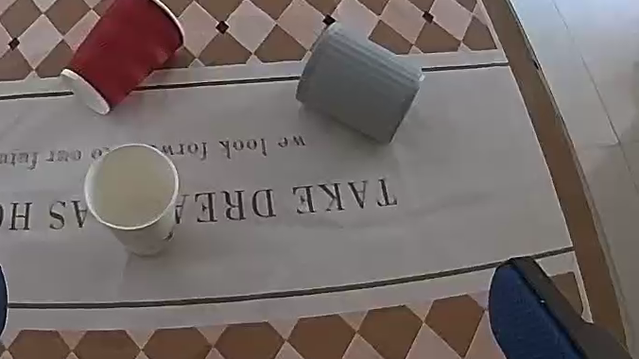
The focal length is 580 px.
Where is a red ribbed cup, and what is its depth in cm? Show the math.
Position in the image: (137, 34)
Opposite edges: (86, 104), (161, 3)
Apparent size = √((161 - 86)² + (104 - 3)²) = 126 px
Real size ≈ 12.4 cm
Distance from the camera = focal length · real size / apparent size = 580 · 12.4 / 126 = 57.1 cm
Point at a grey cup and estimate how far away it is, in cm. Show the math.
Position in the image: (353, 80)
Opposite edges: (309, 57), (409, 107)
Apparent size = √((409 - 309)² + (107 - 57)²) = 112 px
Real size ≈ 10.3 cm
Distance from the camera = focal length · real size / apparent size = 580 · 10.3 / 112 = 53.3 cm
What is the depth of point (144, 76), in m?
0.585
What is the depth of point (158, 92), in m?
0.609
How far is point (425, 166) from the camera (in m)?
0.560
